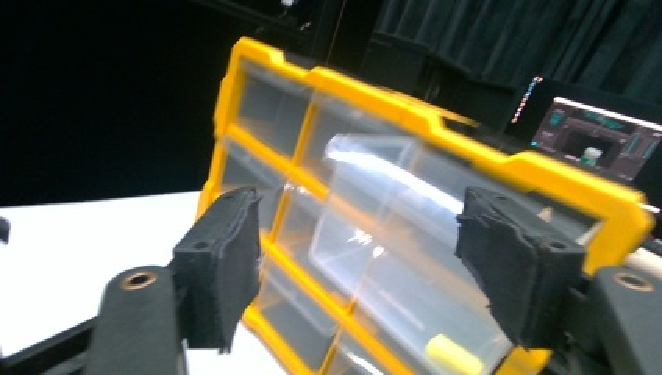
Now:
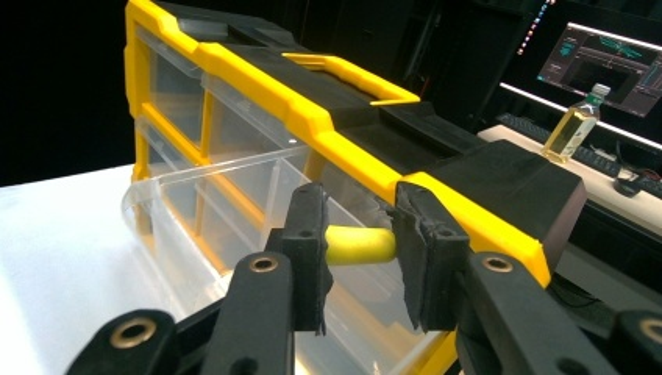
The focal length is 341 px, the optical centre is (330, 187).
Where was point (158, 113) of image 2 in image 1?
[245, 132]
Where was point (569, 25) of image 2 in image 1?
[555, 100]
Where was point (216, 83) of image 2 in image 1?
[326, 99]
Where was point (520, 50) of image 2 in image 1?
[514, 119]
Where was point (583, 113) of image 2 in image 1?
hidden
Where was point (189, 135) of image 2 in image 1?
[279, 149]
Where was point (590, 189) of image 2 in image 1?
hidden
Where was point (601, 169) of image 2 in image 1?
hidden
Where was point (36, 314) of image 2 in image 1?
hidden
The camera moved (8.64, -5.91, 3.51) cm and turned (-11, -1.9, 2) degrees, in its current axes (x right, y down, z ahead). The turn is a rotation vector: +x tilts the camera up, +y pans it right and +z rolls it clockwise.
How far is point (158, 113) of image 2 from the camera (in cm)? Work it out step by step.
In image 1: (245, 132)
Lens distortion: small
With the camera's turn undone = (245, 132) rotated by (11, 1.9, -2) degrees = (250, 66)
Shift in x = 250 - 158 = 92 px
Pixels from centre = 250 - 330 = -80 px
Depth = (focal length * move right - pixels from centre * move ahead) / shift = (341 * 8.64 - (-80) * 3.51) / 92 = (2946.24 - (-280.8)) / 92 = 3227.04 / 92 = 35.1 cm
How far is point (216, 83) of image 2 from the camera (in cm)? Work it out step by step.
In image 1: (326, 99)
Lens distortion: small
With the camera's turn undone = (326, 99) rotated by (11, 1.9, -2) degrees = (333, 25)
Shift in x = 333 - 216 = 117 px
Pixels from centre = 333 - 330 = 3 px
Depth = (focal length * move right - pixels from centre * move ahead) / shift = (341 * 8.64 - 3 * 3.51) / 117 = (2946.24 - 10.53) / 117 = 2935.71 / 117 = 25.1 cm
